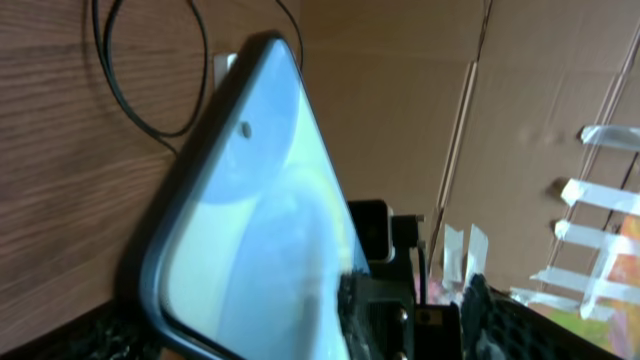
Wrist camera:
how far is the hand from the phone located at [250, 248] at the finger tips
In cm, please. The gap between the jaw tips and the phone located at [250, 248] is about 3.2 cm.
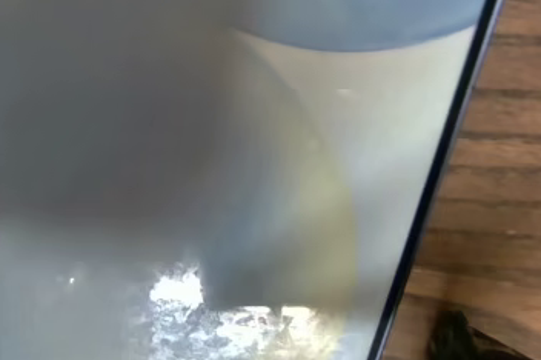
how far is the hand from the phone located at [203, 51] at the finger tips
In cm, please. The gap between the jaw tips and the phone located at [203, 51] is about 5.6 cm.
